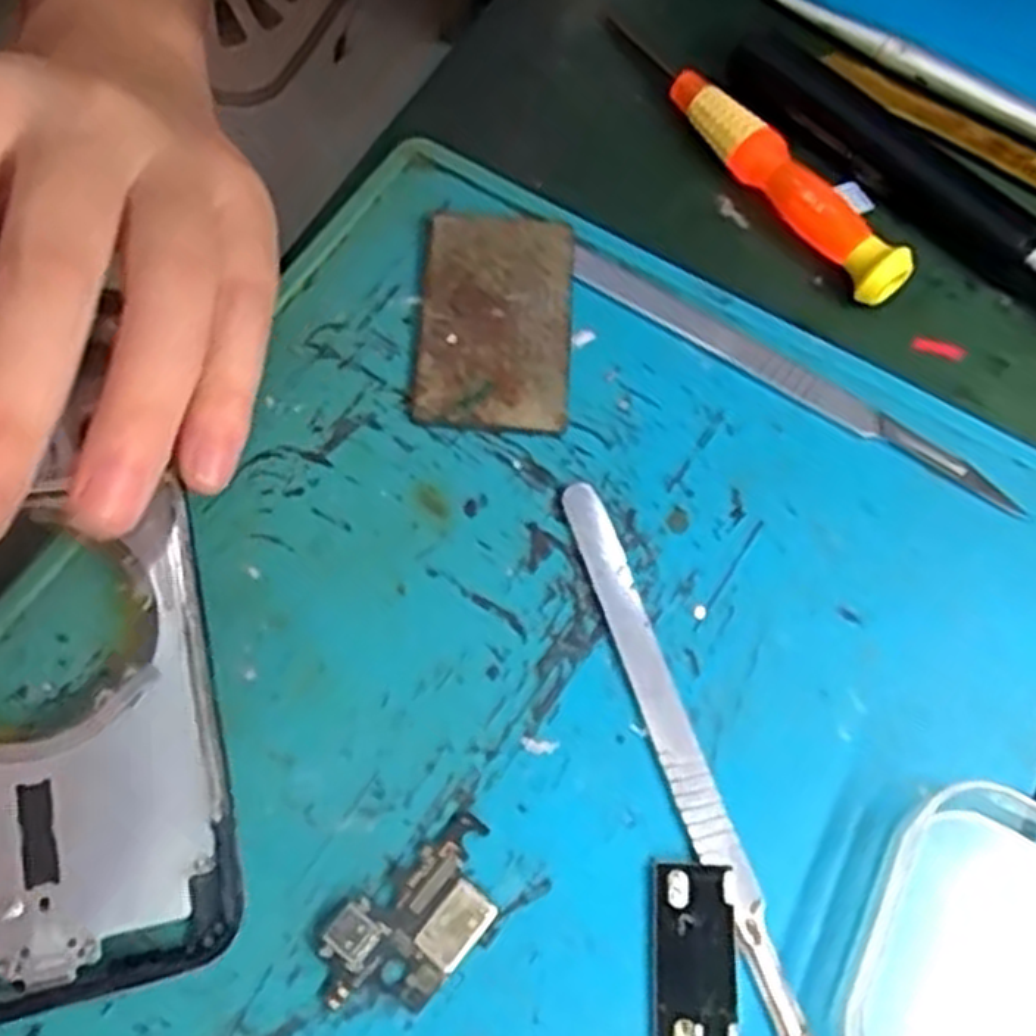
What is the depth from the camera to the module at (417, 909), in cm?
20.4
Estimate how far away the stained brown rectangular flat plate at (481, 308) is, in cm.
26.3
